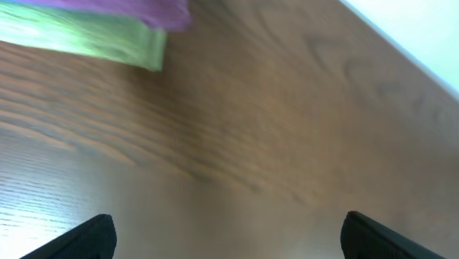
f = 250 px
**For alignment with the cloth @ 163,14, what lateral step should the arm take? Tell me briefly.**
My estimate is 6 centimeters to the left.

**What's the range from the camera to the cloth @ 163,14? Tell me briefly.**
Close to 25 centimeters.

